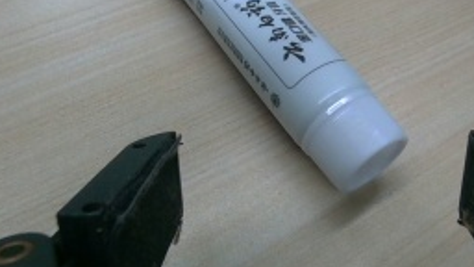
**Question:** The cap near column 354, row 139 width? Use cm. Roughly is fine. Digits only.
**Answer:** 3

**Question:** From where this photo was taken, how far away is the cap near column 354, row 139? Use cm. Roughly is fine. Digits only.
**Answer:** 12

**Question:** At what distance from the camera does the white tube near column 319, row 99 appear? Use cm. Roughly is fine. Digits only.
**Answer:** 12

